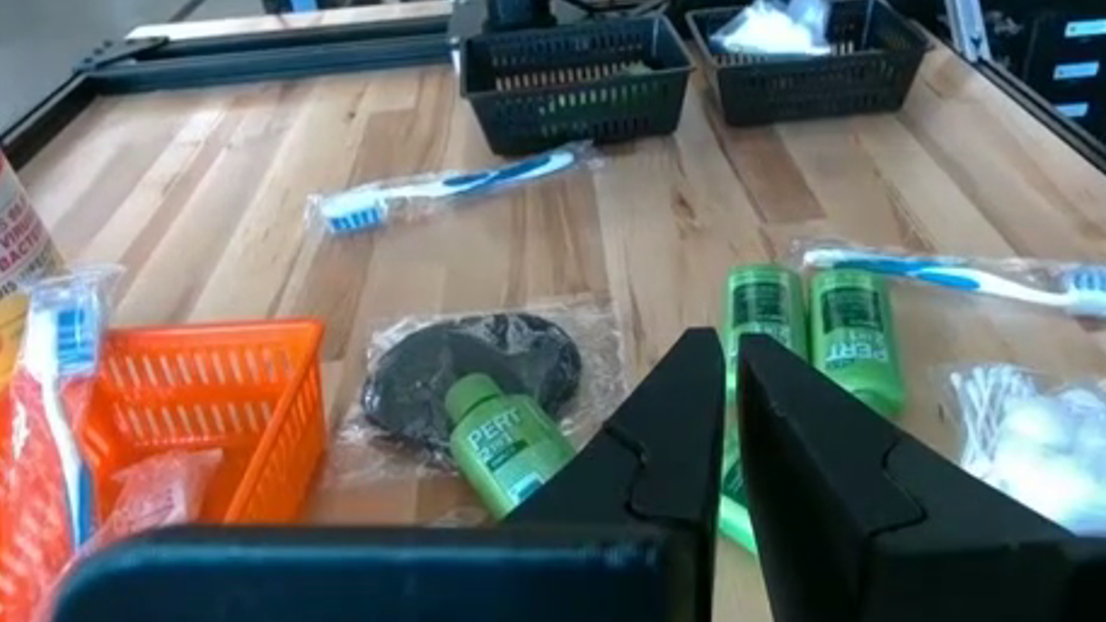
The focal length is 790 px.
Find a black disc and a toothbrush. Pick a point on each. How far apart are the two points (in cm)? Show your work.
Black disc: pixel (514, 347), depth ≈ 36.2 cm
Toothbrush: pixel (356, 209), depth ≈ 47.1 cm
Gap in the image plane ≈ 13.3 cm
Depth gap = 47.1 − 36.2 = 10.9 cm
Total distance = √(gap in the image plane² + depth gap²) = √(13.3² + 10.9²) = 17.2 cm
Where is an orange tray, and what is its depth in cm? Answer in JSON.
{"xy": [206, 386], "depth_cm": 32.3}
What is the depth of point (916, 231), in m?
0.447
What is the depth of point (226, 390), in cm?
32.3
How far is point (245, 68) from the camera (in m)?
0.672
